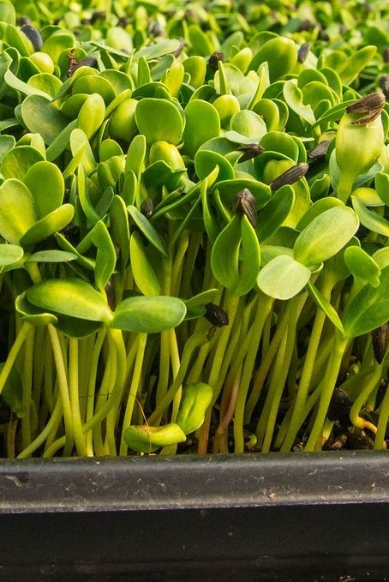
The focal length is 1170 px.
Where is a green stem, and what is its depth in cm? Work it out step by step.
Location: (308, 372)
Opposite edges: (285, 451), (328, 278)
Apparent size = sqrt((328 - 285)^2 + (451 - 278)^2) = 178 px
True size ≈ 5.1 cm
Distance = focal length * true size / apparent size = 1170 * 5.1 / 178 = 33.5 cm
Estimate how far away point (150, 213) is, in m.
0.318
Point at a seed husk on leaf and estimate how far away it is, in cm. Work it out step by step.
Location: (290, 176)
Opposite edges: (270, 187), (308, 165)
Apparent size = sqrt((308 - 270)^2 + (187 - 165)^2) = 44 px
True size ≈ 1.2 cm
Distance = focal length * true size / apparent size = 1170 * 1.2 / 44 = 31.9 cm
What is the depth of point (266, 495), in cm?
29.9
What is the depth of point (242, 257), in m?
0.301
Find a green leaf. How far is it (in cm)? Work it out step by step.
Location: (69, 299)
Opposite edges: (27, 289), (109, 309)
Apparent size = sqrt((109 - 27)^2 + (309 - 289)^2) = 84 px
True size ≈ 2.1 cm
Distance = focal length * true size / apparent size = 1170 * 2.1 / 84 = 29.2 cm
